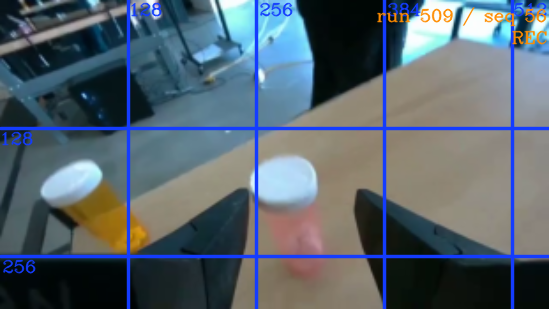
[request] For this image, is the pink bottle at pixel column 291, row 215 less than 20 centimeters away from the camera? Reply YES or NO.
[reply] YES
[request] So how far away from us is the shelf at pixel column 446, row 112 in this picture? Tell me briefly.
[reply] About 21.9 centimeters from the camera.
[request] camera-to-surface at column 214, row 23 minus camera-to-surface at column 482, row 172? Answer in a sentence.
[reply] The surface at column 214, row 23 is 352.8 centimeters farther back.
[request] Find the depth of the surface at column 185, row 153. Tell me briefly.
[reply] Roughly 195.9 centimeters from the viewpoint.
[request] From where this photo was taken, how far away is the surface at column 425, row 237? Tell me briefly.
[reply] Around 6.7 centimeters.
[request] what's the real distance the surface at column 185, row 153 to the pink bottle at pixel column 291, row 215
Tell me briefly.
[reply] Around 195.7 centimeters, point to point.
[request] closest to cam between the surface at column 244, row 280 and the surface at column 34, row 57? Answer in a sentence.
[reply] I'd say the surface at column 244, row 280.
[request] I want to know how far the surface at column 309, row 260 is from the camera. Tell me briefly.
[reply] Approximately 14.4 centimeters.
